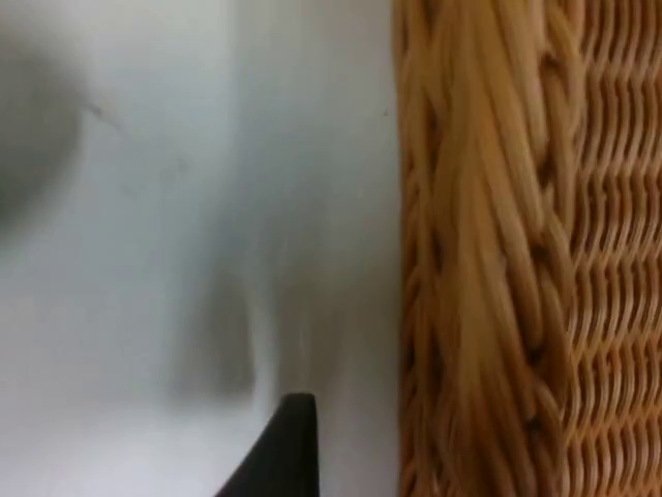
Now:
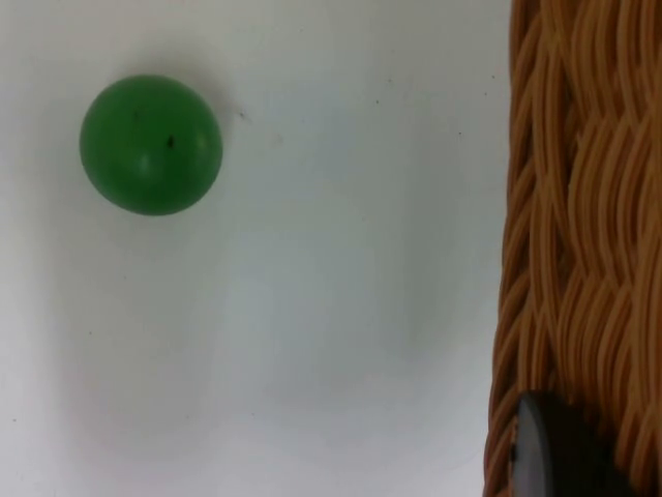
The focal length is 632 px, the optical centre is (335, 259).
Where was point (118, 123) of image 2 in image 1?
out of view
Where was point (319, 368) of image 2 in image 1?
out of view
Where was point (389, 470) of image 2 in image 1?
out of view
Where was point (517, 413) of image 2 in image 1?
on the gripper
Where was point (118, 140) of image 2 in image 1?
out of view
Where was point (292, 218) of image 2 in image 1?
[207, 324]
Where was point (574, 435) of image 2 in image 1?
on the gripper
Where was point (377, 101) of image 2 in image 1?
[396, 112]
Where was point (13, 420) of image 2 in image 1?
out of view
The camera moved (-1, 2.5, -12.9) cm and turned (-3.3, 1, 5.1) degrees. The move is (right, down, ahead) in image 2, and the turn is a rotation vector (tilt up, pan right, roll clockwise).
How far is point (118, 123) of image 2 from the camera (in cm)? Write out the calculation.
Same point in image 1: out of view, so can't triangulate
Depth by eye ≈ 18.9 cm
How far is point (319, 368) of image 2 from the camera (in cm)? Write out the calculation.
Same point in image 1: out of view, so can't triangulate
Depth by eye ≈ 27.7 cm
